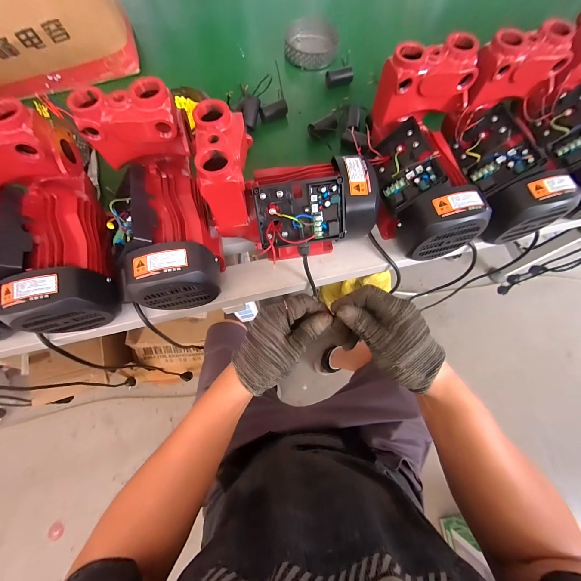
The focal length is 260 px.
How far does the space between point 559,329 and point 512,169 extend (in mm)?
1263

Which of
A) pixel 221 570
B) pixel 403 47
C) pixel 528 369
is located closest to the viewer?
pixel 221 570

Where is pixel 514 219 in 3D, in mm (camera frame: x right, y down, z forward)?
(341, -108, 391)

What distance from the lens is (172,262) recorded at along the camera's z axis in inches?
12.82

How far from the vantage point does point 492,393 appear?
113.0cm

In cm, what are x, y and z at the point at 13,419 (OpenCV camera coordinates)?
(-108.7, 50.8, 101.2)

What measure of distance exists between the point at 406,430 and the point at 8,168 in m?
0.74

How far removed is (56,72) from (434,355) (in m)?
0.87

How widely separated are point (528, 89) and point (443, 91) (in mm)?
155

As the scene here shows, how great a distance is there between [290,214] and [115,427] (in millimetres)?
1154

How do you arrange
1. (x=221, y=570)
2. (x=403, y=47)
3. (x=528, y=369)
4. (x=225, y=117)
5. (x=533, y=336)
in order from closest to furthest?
(x=221, y=570), (x=225, y=117), (x=403, y=47), (x=528, y=369), (x=533, y=336)

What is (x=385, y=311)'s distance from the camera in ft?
0.94

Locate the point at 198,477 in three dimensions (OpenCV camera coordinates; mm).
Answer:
(-106, 214, 294)

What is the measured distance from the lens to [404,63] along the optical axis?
1.085ft

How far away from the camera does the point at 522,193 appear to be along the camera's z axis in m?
0.38

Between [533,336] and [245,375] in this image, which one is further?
[533,336]

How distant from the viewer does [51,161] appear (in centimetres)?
32.9

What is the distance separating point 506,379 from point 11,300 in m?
1.51

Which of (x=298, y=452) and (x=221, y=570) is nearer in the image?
(x=221, y=570)

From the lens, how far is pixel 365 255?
0.47 m

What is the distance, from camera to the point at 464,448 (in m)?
0.29

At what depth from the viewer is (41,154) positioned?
314 millimetres

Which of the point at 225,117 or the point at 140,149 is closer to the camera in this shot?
the point at 225,117
